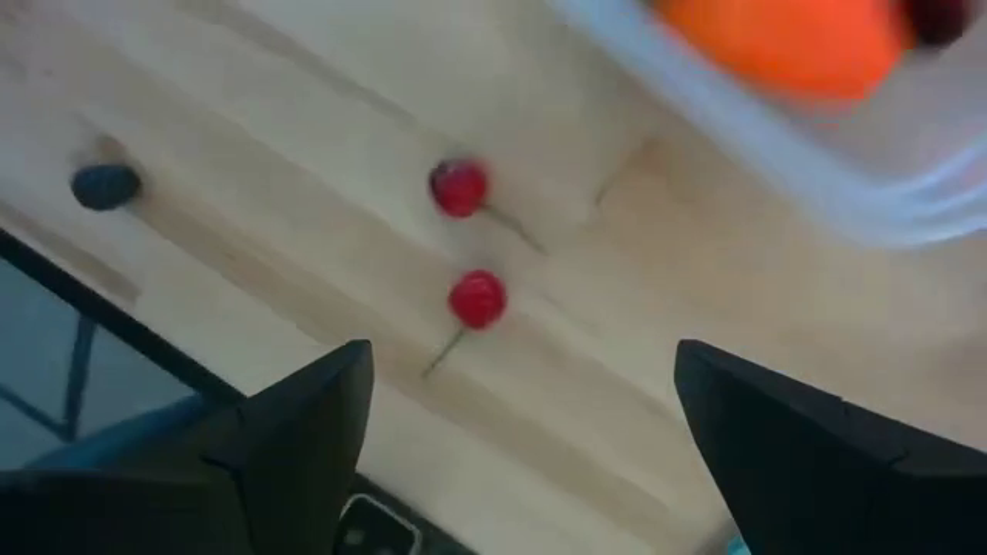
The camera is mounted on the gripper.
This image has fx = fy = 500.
How far do the fingertips need to slide left or right to match up with the small red cherry at pixel (478, 295) in millimeters?
Left 16mm.
How far do the fingertips need to slide left or right to match up with the container at pixel (879, 162) in millimeters?
Right 117mm.
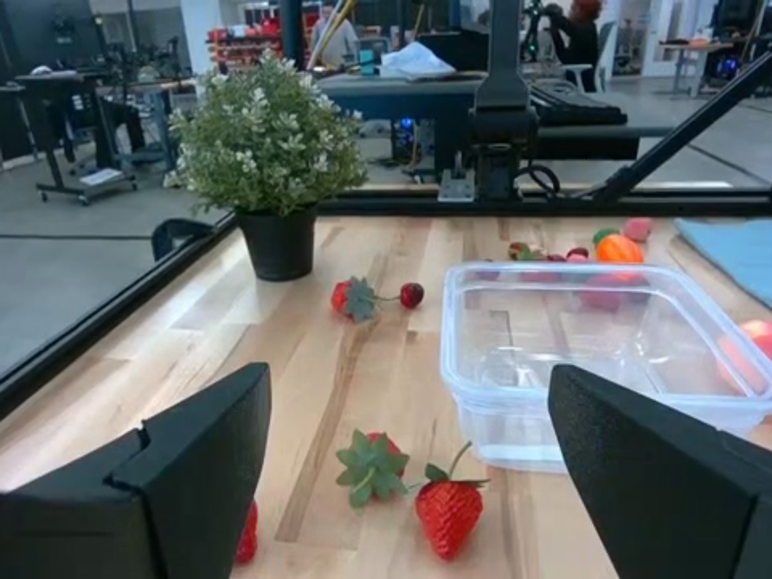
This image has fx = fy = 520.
How far do the fingertips need to slide left or right to match up with the potted plant at pixel (269, 158) in millimeters?
Left 97mm.
How far do the fingertips need to slide left or right to match up with the strawberry at pixel (447, 504) in millimeters?
Right 30mm.
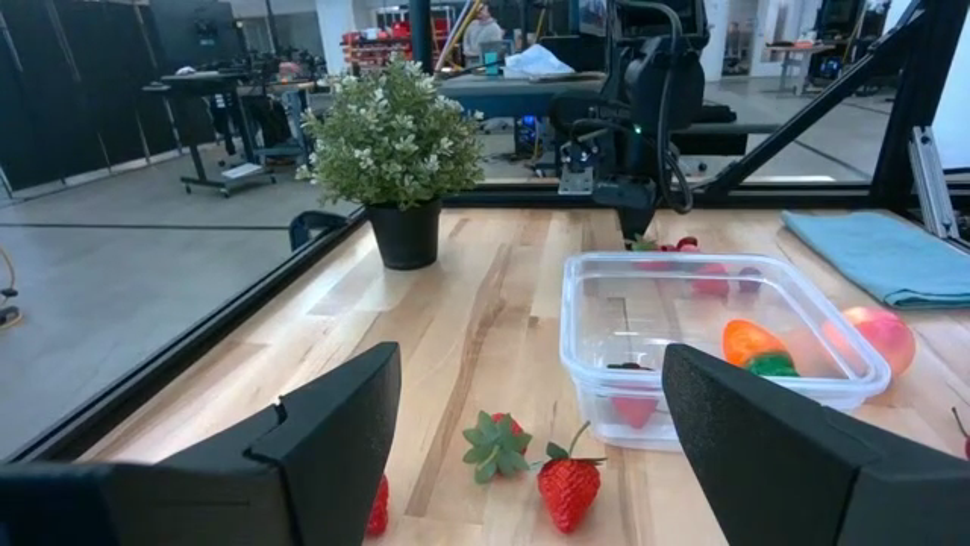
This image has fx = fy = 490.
How far do the fingertips need to slide left or right to match up with the potted plant at pixel (396, 158) in millimeters?
Left 100mm.
How far do the fingertips need to slide left or right to match up with the strawberry at pixel (567, 480) in millimeters?
Right 30mm.
